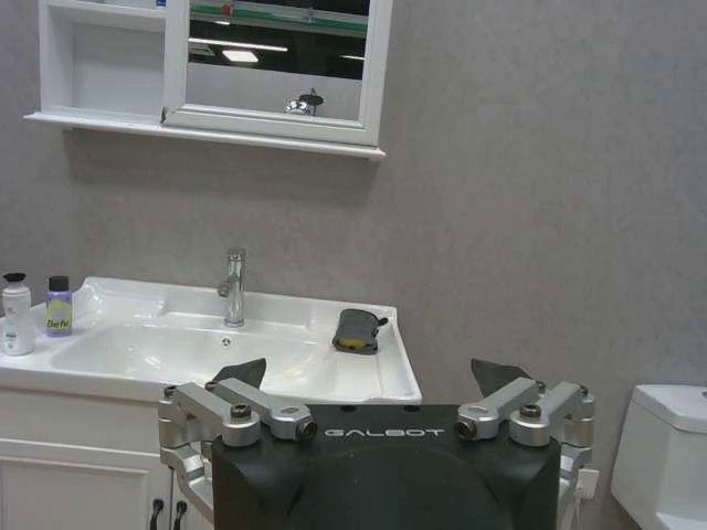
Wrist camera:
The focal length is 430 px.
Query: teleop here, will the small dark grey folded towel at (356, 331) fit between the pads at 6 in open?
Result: yes
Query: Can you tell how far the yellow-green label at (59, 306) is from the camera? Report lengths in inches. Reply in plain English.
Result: In camera coordinates, the yellow-green label at (59, 306) has a depth of 33.6 in.
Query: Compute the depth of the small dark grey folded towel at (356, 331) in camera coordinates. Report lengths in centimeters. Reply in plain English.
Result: The camera is separated from the small dark grey folded towel at (356, 331) by 98.0 cm.
